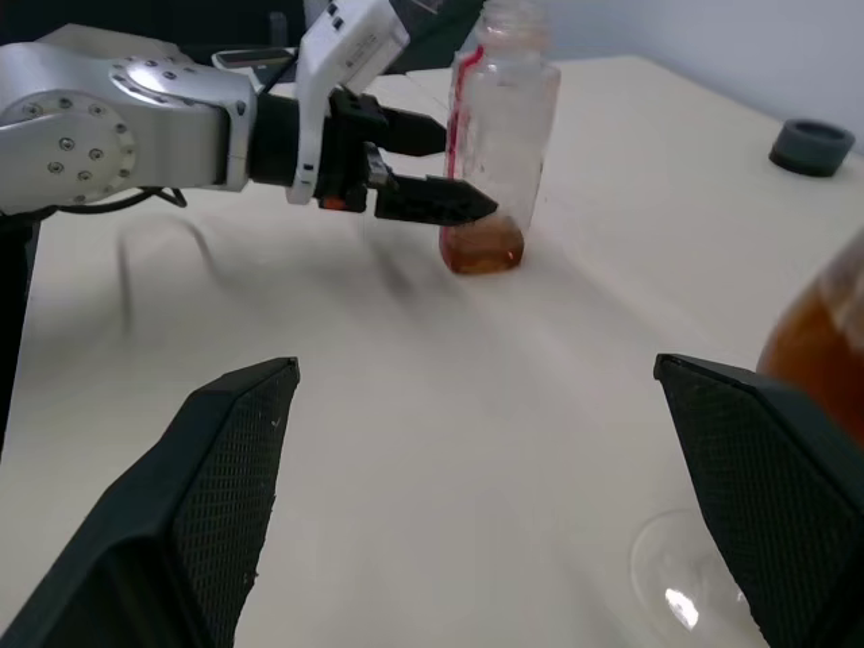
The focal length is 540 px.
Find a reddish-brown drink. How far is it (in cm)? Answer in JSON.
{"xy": [481, 246], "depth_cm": 36.1}
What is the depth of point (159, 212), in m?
0.41
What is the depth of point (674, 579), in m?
0.22
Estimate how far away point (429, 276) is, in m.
0.37
